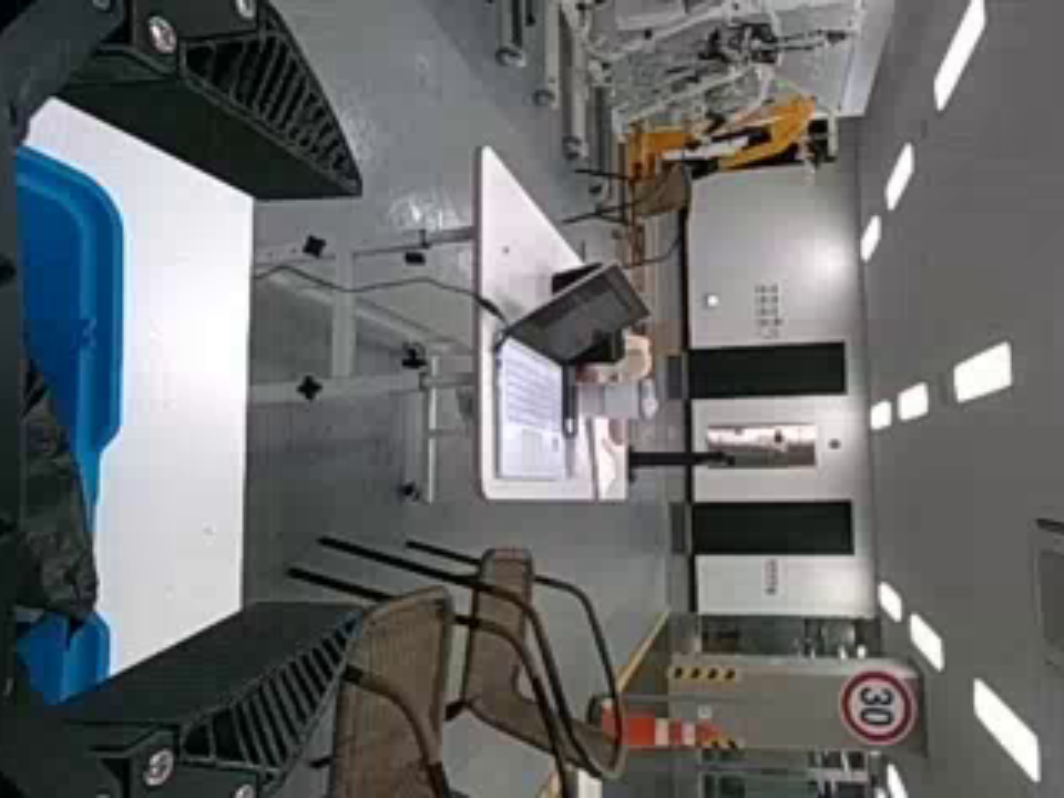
Could a parallel gripper set to 0.8 m close around the round sign at (876, 699)? (Y/N)
Answer: Y
Give me the depth of the round sign at (876, 699).
Answer: 4.38 m
